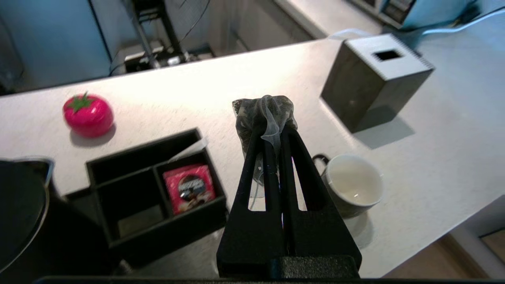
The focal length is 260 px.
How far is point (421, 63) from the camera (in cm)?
49.4
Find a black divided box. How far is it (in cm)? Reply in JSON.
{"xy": [146, 232], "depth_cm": 34.0}
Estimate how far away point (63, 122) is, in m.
0.498
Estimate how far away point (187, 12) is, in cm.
156.1
